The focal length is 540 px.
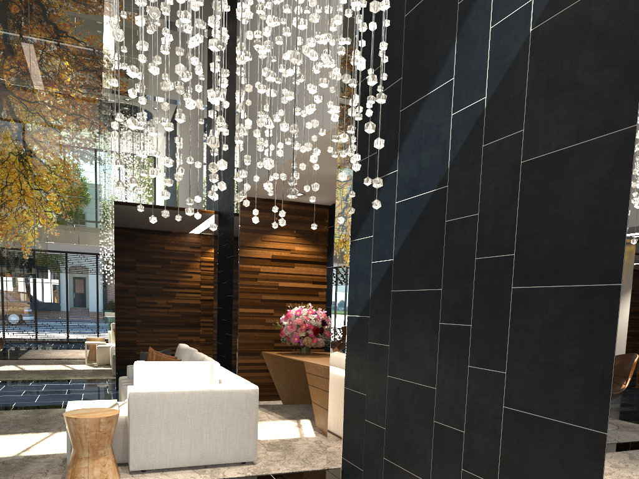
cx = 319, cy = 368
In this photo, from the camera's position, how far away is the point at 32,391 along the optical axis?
7.73 metres

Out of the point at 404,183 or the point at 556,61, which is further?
the point at 404,183

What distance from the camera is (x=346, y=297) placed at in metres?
4.13

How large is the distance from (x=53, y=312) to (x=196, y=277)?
12.9 ft

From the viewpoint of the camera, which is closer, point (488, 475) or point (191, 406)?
point (488, 475)

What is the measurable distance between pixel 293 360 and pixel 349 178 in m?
3.58

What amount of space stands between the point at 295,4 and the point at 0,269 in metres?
4.57

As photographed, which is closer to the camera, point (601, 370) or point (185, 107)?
point (601, 370)

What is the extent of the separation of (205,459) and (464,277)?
262 centimetres

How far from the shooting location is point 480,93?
2.67m

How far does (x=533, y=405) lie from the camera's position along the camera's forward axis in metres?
2.37

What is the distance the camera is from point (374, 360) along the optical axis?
372 cm

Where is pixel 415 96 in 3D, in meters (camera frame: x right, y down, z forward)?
(0.57, -1.62, 3.21)

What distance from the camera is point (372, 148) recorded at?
3.72 m

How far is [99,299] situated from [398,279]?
588 centimetres

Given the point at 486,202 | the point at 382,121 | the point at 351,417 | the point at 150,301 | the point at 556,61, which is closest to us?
the point at 556,61

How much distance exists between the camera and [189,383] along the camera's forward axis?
14.8ft

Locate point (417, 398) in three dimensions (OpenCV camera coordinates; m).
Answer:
(0.59, 0.18, 3.23)

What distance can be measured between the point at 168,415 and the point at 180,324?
7351 mm

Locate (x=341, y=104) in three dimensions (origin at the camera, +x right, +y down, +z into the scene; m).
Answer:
(0.17, -2.06, 4.18)

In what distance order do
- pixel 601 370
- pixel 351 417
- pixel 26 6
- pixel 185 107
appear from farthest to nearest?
pixel 185 107, pixel 26 6, pixel 351 417, pixel 601 370

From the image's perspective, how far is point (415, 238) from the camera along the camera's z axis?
3224mm

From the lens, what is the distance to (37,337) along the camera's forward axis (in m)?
7.68
